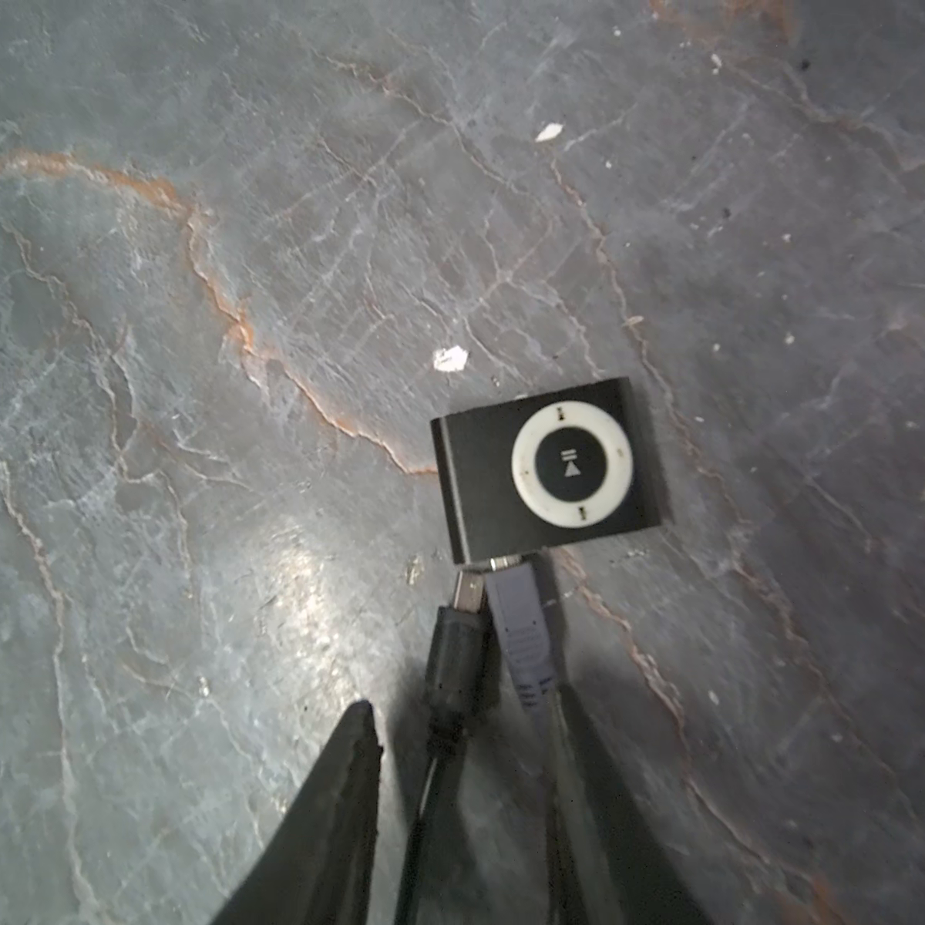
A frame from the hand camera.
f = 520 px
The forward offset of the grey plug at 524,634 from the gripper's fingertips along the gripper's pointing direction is 1.5cm.
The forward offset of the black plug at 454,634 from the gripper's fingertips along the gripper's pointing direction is 1.4cm.
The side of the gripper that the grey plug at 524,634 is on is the right.
